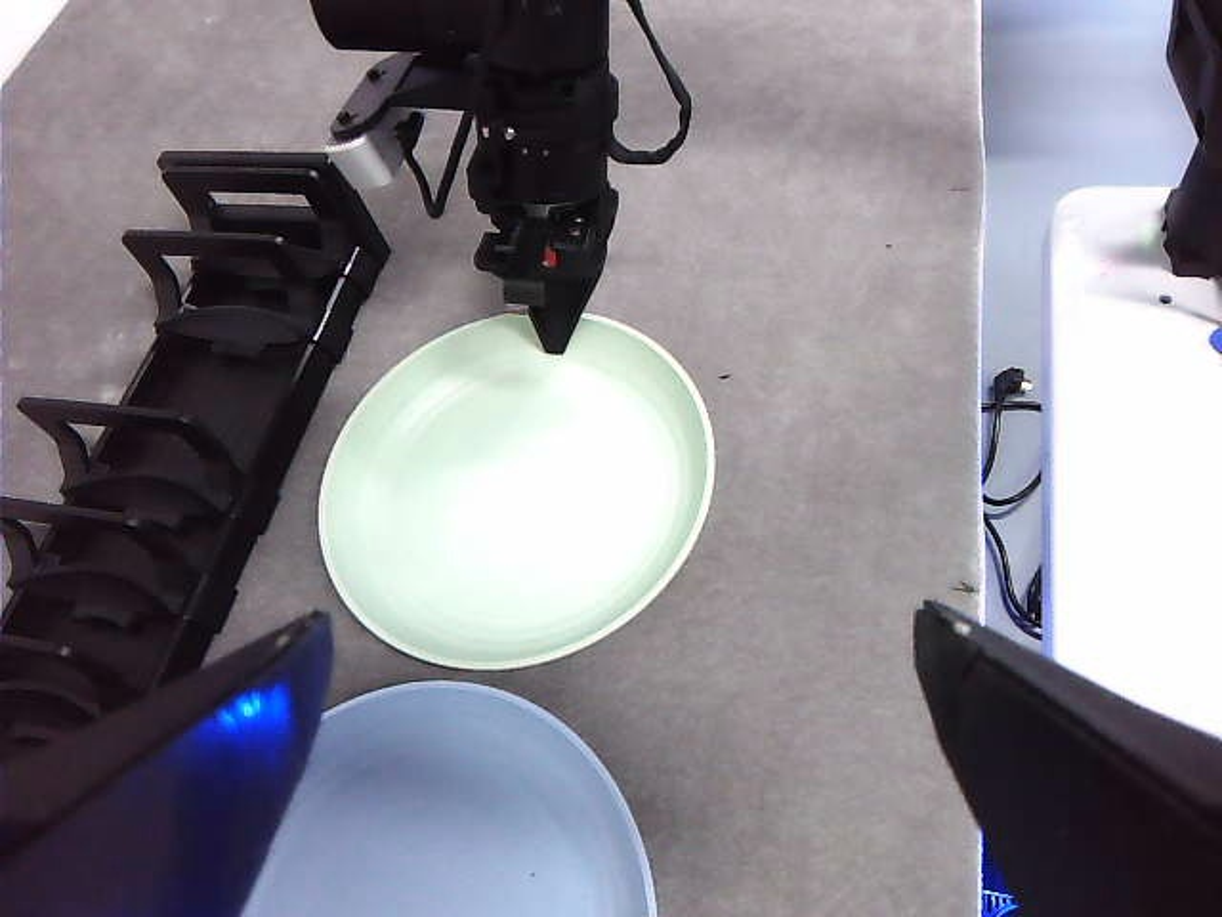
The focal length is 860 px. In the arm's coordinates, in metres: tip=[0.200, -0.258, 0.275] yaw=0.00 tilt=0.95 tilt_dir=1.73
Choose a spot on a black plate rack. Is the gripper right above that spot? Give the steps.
Black plate rack: pixel (125, 587)
Spot straight below the gripper: (775, 895)
Gap right in the picture ≈ -0.305 m
Gap up in the picture ≈ 0.141 m
Picture right, in the arm's axes = (cos(yaw), sin(yaw)) = (cos(0.00), sin(0.00)) = (1.000, 0.000)
Picture up, in the arm's axes = (-sin(yaw), cos(yaw)) = (0.000, 1.000)
Move = gap right × picture right + gap up × picture up = -0.305 × (1.000, 0.000) + 0.141 × (0.000, 1.000) = (-0.305, 0.141) m
New position = tip + move = (0.200, -0.258) + (-0.305, 0.141) = (-0.105, -0.117) m
Length of the move = √((-0.305)² + 0.141²) = 0.336 m
Lined up (within 0.02 m)? 0.336 ≥ 0.02, so no
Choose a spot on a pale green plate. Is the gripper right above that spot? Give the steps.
Pale green plate: pixel (516, 497)
Spot straight below the gripper: (775, 895)
Gap right in the picture ≈ -0.114 m
Gap up in the picture ≈ 0.185 m
Picture right, in the arm's axes = (cos(yaw), sin(yaw)) = (cos(0.00), sin(0.00)) = (1.000, 0.000)
Picture up, in the arm's axes = (-sin(yaw), cos(yaw)) = (0.000, 1.000)
Move = gap right × picture right + gap up × picture up = -0.114 × (1.000, 0.000) + 0.185 × (0.000, 1.000) = (-0.114, 0.185) m
New position = tip + move = (0.200, -0.258) + (-0.114, 0.185) = (0.086, -0.073) m
Length of the move = √((-0.114)² + 0.185²) = 0.217 m
Lined up (within 0.02 m)? 0.217 ≥ 0.02, so no
